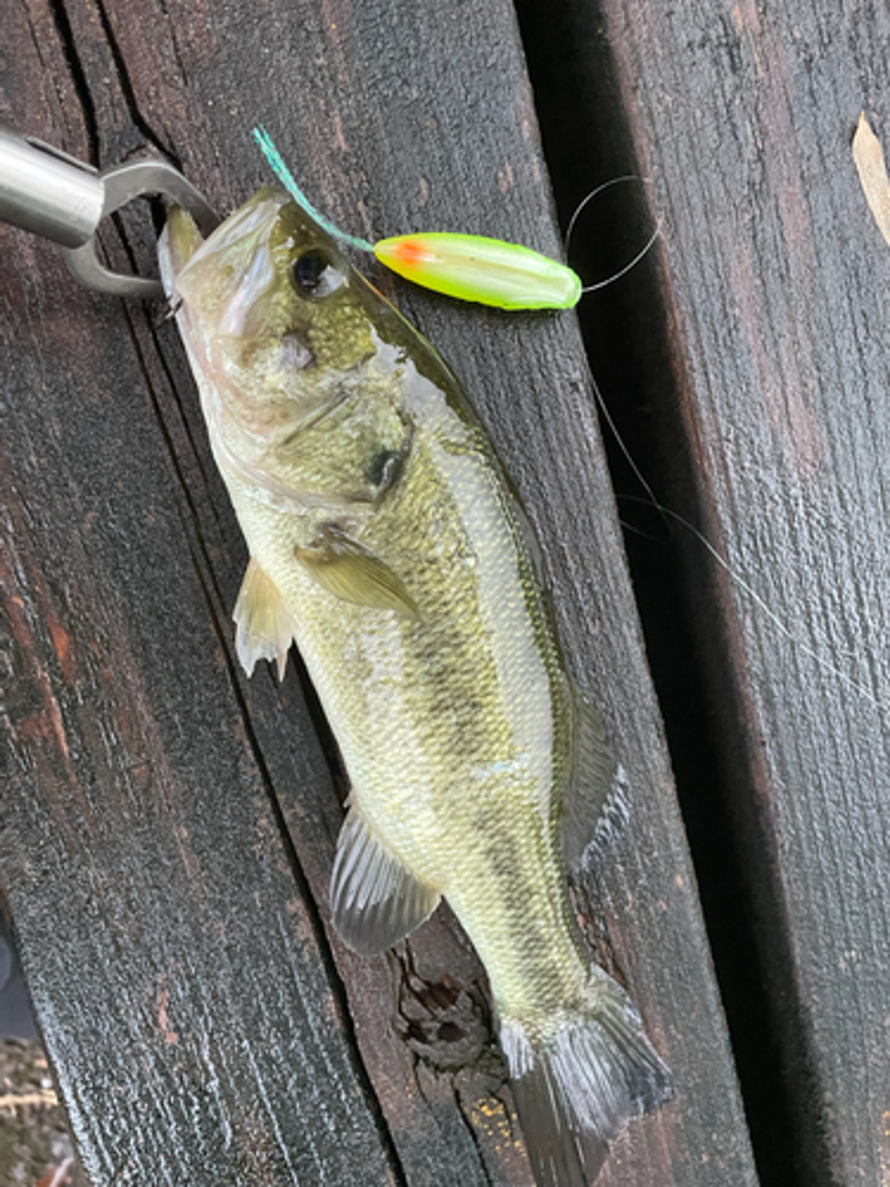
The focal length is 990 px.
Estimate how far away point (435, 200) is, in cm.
23.5
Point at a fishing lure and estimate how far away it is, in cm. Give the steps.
Position in the image: (454, 257)
Edge pixels: (255, 138), (575, 305)
Size in pixels = sqrt((575 - 255)**2 + (305 - 138)**2) = 361 px
Real size ~ 8.3 cm
Distance = focal length * real size / size in pixels = 990 * 8.3 / 361 = 22.8 cm
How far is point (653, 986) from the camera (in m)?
0.252
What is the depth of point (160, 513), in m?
0.222
